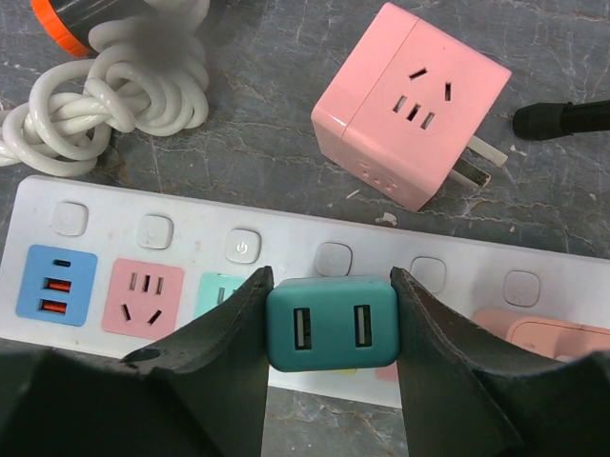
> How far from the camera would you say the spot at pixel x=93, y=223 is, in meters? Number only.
0.199
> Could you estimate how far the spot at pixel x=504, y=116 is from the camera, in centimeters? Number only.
21.0
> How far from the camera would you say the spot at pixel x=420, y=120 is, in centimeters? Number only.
15.6
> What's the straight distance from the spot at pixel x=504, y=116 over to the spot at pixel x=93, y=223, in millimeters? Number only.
212
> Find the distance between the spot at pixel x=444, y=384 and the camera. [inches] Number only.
2.9
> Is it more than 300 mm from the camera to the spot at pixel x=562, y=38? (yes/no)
no
